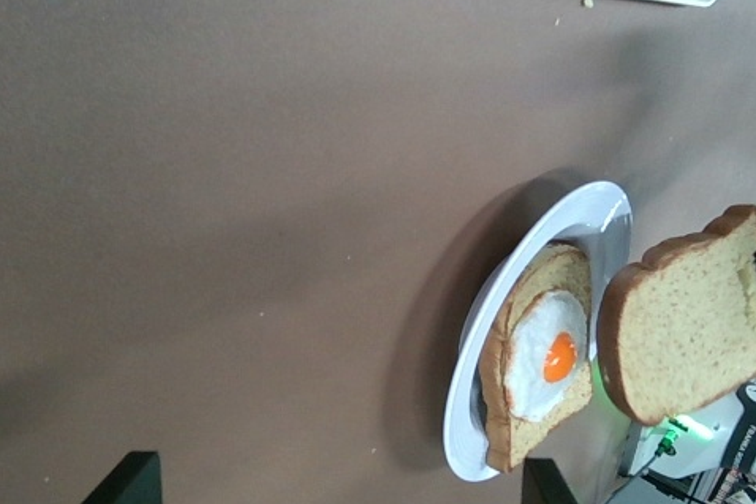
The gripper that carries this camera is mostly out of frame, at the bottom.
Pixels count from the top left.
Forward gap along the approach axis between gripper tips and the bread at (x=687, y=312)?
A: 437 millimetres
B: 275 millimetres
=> B
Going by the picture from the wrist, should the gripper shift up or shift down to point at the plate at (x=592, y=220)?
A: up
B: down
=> A
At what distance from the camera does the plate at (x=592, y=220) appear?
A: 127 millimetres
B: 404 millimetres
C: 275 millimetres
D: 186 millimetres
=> B
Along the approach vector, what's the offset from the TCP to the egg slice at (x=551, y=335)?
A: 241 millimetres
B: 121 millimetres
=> A
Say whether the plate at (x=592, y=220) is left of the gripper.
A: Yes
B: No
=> B
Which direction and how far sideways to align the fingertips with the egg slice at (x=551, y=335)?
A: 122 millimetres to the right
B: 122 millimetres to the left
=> A
